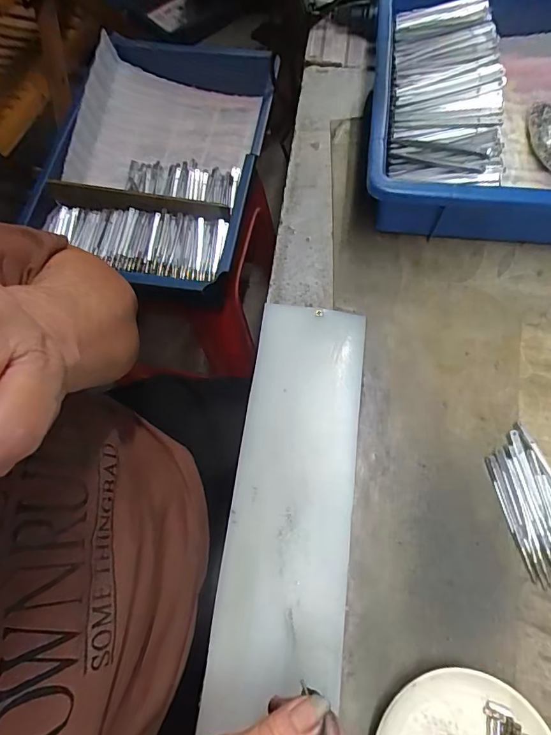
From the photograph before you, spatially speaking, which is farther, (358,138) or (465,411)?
(358,138)

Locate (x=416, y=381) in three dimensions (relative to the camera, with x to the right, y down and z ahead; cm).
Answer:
(12.3, 1.2, 38.2)

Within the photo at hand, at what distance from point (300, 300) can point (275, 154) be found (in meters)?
0.970

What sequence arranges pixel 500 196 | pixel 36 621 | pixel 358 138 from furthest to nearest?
pixel 358 138
pixel 500 196
pixel 36 621

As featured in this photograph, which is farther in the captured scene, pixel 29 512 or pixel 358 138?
pixel 358 138

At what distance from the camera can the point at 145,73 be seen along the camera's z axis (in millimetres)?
674

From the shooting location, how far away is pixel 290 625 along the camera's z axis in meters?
0.313

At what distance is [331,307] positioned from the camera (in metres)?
0.406

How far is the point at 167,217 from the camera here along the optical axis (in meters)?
0.558

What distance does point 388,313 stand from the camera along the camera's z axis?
40.4 cm

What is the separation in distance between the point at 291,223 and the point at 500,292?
0.684ft

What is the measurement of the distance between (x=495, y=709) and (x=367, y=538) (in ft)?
0.428

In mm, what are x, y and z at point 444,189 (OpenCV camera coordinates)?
(138, -144, 358)

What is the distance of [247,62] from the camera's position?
2.048 feet

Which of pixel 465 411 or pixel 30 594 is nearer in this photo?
pixel 30 594

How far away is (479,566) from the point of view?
12.92 inches

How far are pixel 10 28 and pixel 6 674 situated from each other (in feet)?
3.712

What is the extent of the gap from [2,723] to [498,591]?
1.027ft

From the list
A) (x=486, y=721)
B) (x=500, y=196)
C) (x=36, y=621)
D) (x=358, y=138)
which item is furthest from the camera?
(x=358, y=138)

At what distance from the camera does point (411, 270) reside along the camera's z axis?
16.50 inches

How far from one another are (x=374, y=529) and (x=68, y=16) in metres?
1.204

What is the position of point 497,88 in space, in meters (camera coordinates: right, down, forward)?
(0.184, -0.232, 0.365)

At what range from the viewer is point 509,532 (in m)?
0.335
